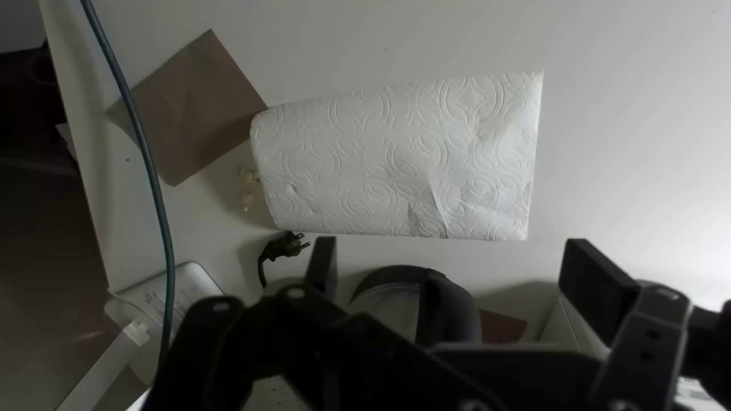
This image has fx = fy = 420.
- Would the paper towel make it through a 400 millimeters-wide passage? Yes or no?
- Yes
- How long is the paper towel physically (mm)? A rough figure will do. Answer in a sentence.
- The estimated length of the paper towel is 282 millimeters.
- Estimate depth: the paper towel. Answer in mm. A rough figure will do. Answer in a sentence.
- Relative to the camera, the paper towel sits at a depth of 422 millimeters.
